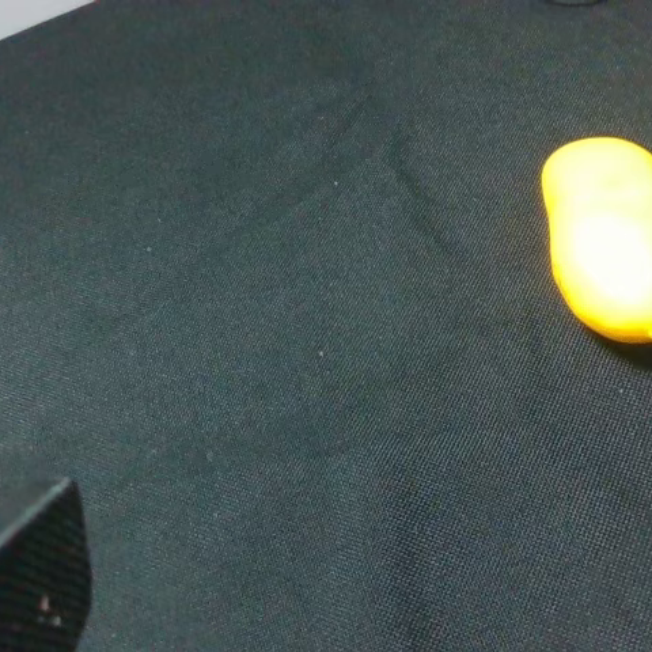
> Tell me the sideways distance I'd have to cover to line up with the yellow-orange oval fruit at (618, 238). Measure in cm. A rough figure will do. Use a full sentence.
For the fingers to line up with the yellow-orange oval fruit at (618, 238), the hand should shift 10 centimetres to the right.
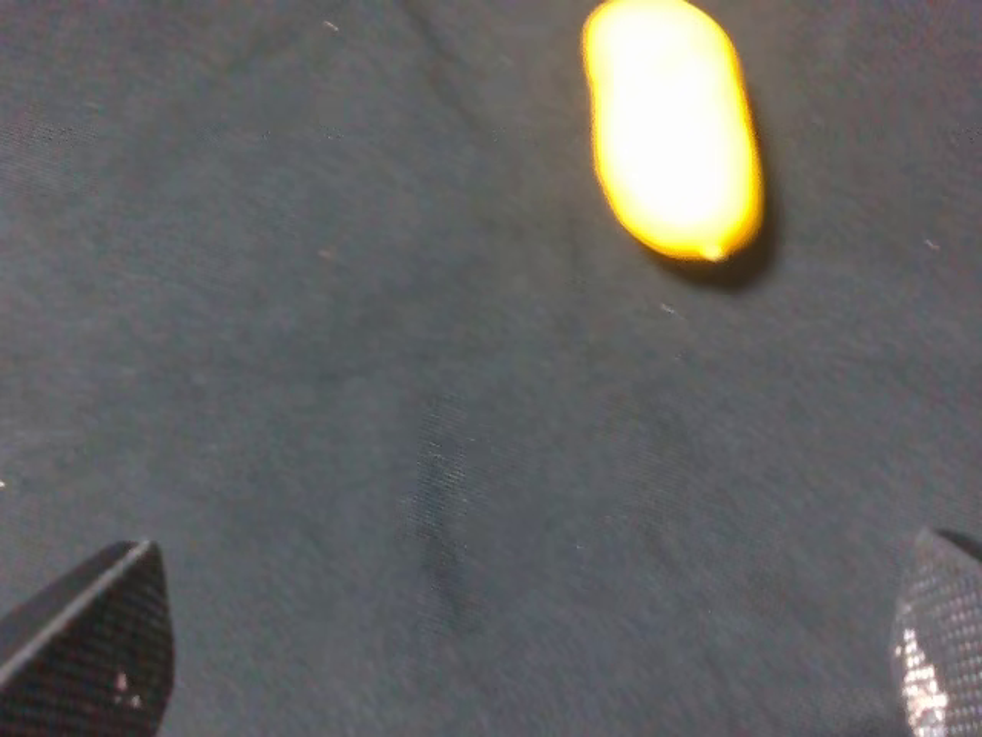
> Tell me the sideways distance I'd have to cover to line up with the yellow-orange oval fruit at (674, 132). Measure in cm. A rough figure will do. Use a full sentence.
For the fingers to line up with the yellow-orange oval fruit at (674, 132), the hand should shift 6 centimetres to the right.
